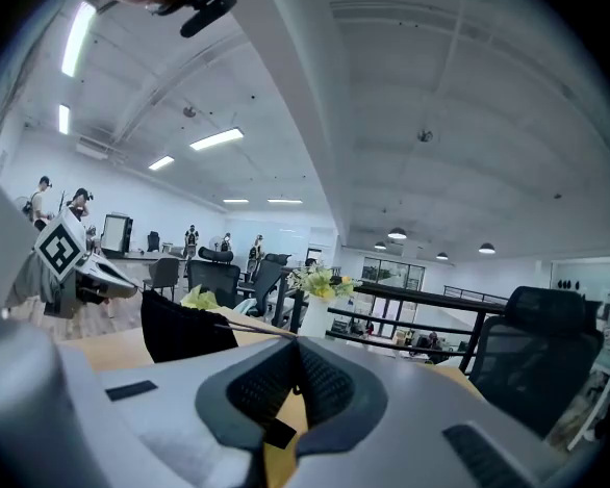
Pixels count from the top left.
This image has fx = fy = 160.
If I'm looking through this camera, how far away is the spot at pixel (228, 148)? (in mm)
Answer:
3416 mm.
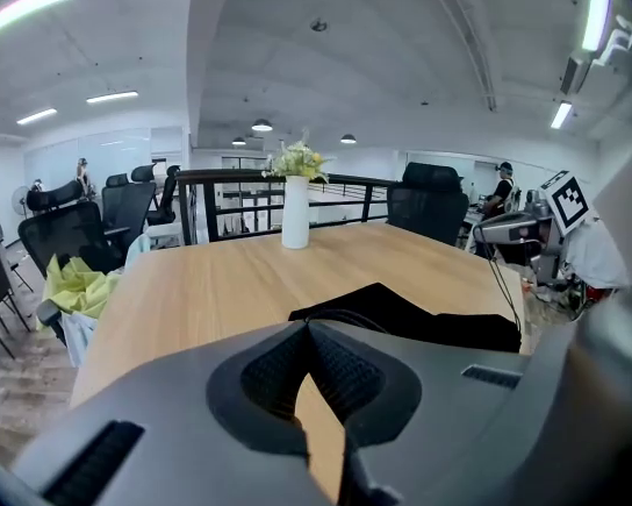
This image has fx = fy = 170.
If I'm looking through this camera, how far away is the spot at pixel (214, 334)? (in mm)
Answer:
245 mm.
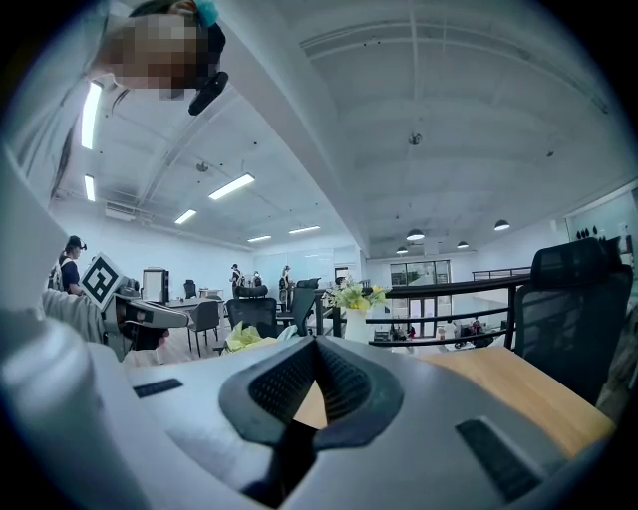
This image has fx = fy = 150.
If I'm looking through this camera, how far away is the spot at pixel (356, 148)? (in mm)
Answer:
2438 mm.
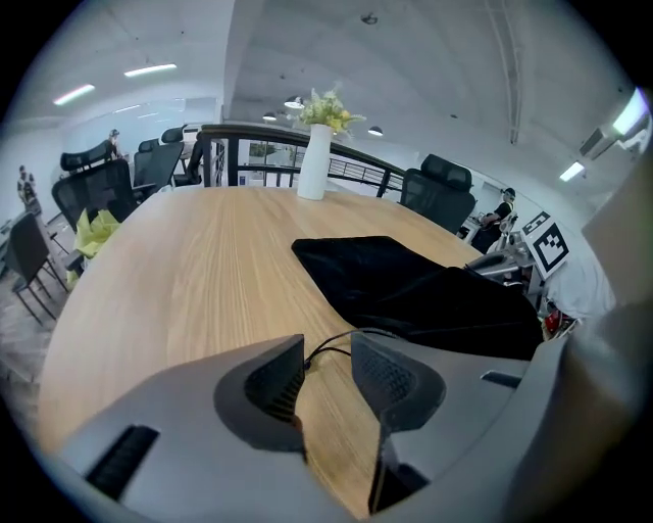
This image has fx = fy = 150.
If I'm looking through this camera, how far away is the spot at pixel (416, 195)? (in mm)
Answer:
889 mm.
